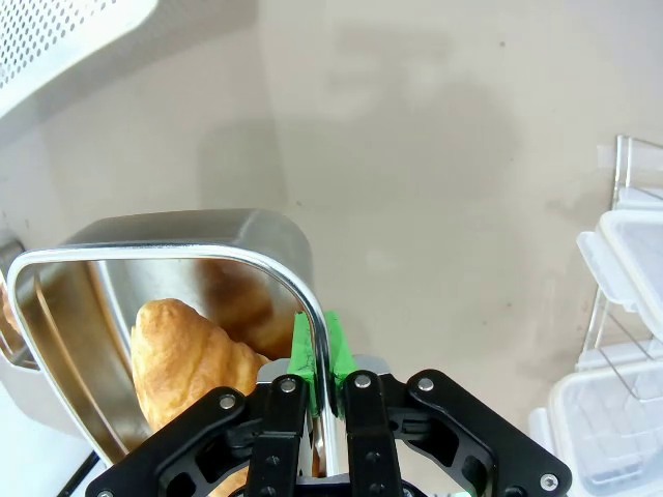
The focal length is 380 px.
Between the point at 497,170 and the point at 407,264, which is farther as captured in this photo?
the point at 407,264

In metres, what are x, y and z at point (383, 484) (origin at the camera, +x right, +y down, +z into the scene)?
(0.011, 0.048, 0.069)

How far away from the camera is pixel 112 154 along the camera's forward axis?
305 millimetres

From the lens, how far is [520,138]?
0.808 feet

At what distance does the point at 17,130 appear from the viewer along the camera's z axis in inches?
12.32

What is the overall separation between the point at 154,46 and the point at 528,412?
505 millimetres

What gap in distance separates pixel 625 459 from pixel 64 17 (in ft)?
2.101

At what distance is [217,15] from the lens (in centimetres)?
24.4

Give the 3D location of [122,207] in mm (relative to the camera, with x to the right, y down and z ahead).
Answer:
(-202, -46, 324)

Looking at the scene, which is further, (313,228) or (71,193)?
(71,193)

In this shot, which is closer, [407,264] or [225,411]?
[225,411]

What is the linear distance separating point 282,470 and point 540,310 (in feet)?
0.964

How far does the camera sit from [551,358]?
1.019 feet

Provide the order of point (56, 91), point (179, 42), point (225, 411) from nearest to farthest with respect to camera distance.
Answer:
point (225, 411) → point (179, 42) → point (56, 91)

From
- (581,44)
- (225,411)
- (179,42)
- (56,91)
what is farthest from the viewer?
(56,91)

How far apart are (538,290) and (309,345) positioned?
0.245 meters

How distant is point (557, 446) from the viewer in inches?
9.17

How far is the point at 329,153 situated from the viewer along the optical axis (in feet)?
0.906

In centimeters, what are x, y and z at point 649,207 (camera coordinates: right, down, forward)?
(26.1, -3.9, 22.8)

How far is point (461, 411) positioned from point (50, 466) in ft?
2.935

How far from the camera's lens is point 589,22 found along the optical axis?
19.7 cm

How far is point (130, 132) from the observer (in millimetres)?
293

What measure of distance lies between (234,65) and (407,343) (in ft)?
0.906
